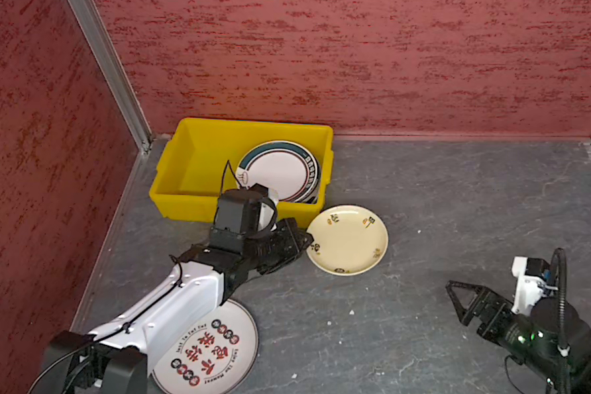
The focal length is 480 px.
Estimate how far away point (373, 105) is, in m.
1.198
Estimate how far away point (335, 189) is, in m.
1.141
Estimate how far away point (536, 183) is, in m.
1.167
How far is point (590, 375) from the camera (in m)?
0.621
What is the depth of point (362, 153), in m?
1.225
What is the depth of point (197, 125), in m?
1.162
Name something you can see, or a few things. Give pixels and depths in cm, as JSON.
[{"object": "white plate red characters", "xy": [216, 361], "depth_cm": 86.8}]
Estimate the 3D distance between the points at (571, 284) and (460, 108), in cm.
48.9
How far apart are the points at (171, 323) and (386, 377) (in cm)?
47.3
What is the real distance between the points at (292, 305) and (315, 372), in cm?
14.1
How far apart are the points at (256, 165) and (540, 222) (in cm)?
66.2
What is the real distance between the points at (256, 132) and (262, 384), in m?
0.584
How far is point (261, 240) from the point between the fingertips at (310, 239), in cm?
14.6
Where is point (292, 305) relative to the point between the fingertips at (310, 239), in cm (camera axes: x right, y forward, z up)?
-4.1, 6.0, -13.8
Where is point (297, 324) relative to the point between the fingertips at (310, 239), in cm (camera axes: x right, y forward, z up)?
-2.7, 3.2, -16.8
